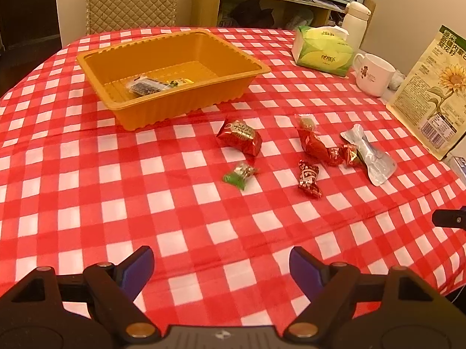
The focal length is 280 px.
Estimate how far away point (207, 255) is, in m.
0.272
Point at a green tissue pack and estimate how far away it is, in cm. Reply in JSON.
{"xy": [324, 51], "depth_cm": 56.2}
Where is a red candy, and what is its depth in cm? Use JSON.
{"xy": [308, 179], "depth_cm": 34.3}
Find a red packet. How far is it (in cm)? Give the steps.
Pixel: (240, 135)
Opposite edges: (222, 126), (261, 147)
Apparent span = √((261 - 222)² + (147 - 126)²) = 44 px
Physical span ≈ 6.0 cm
Distance = focal length · physical span / apparent span = 280 · 6.0 / 44 = 38.2 cm
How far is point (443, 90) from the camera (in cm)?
42.6
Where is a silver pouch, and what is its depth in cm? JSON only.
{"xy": [369, 155], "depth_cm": 39.1}
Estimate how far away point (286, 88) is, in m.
0.518
